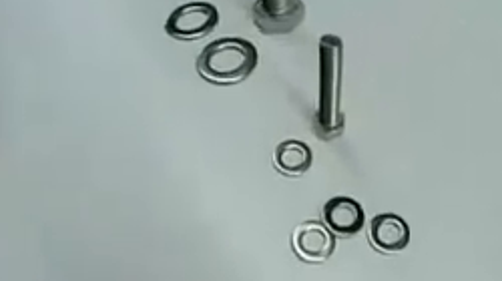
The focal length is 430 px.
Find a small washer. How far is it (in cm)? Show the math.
Location: (223, 77)
Endpoints: (197, 61), (256, 61)
Size in pixels = 256 - 197 = 59 px
Actual size ≈ 3.5 cm
Distance from the camera = focal length × actual size / size in pixels = 430 × 3.5 / 59 = 25.5 cm
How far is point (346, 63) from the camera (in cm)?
23.5
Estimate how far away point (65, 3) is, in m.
0.313
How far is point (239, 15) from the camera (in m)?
0.269
